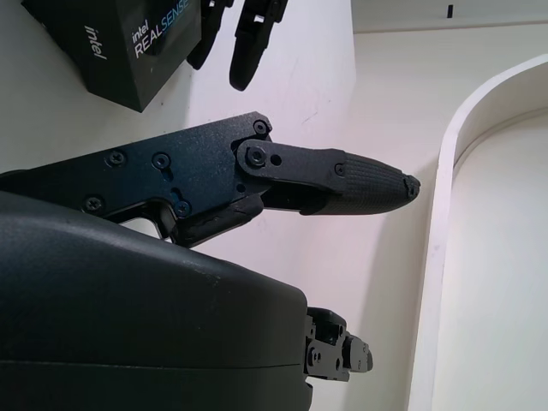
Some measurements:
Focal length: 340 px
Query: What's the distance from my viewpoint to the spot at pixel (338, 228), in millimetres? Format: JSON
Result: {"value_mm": 1109}
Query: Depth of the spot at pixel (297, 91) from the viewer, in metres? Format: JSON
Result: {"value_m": 0.584}
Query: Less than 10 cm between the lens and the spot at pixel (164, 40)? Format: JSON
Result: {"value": false}
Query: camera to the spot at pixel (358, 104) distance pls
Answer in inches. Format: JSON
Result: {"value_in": 53.5}
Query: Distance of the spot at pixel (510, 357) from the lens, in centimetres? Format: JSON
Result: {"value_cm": 72.8}
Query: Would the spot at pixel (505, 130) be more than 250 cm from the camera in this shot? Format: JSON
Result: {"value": false}
